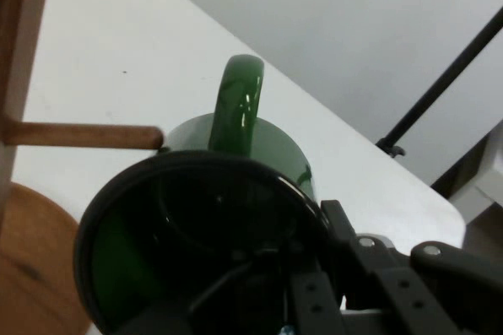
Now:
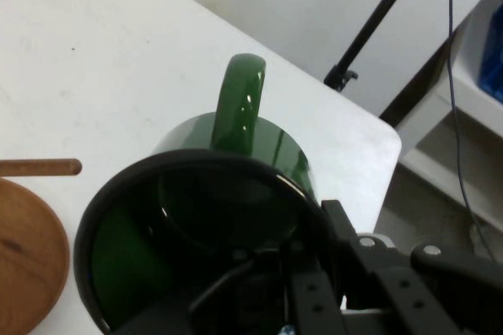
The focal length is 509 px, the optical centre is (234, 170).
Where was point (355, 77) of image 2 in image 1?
[402, 153]
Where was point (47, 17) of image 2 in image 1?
[99, 37]
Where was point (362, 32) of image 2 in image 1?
[423, 102]
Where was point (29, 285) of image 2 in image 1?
[42, 324]
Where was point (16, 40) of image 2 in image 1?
[64, 53]
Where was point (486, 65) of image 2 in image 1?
out of view
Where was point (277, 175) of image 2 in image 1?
moved
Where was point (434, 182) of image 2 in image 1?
hidden
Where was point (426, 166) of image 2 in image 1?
hidden
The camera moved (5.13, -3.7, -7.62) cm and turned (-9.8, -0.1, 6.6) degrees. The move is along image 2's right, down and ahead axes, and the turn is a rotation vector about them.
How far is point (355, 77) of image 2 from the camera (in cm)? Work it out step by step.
Same point in image 1: (402, 153)
Lens distortion: small
With the camera's turn undone = (402, 153) rotated by (9.8, 0.1, -6.6) degrees = (399, 45)
Disparity in x = 399 - 355 = 44 px
Pixels from centre = 399 - 234 = 165 px
Depth = (focal length * move right - pixels from centre * move ahead) / disparity = (509 * 5.13 - 165 * (-7.62)) / 44 = (2611.17 - (-1257.3)) / 44 = 3868.47 / 44 = 87.9 cm
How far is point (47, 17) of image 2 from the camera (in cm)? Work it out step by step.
Same point in image 1: (99, 37)
Lens distortion: small
With the camera's turn undone = (99, 37) rotated by (9.8, 0.1, -6.6) degrees = (71, -43)
Disparity in y = -43 - 17 = -60 px
Pixels from centre = -43 - 170 = -213 px
Depth = (focal length * move down - pixels from centre * move ahead) / disparity = (509 * (-3.7) - (-213) * (-7.62)) / (-60) = (-1883.3 - 1623.06) / (-60) = -3506.36 / (-60) = 58.4 cm
